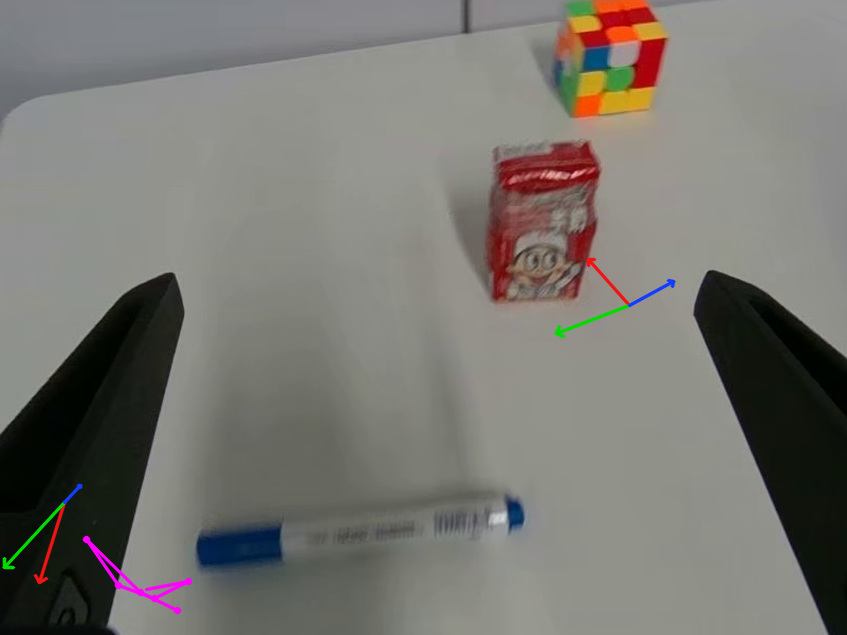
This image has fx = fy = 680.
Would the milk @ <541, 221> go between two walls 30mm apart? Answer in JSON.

{"value": false}

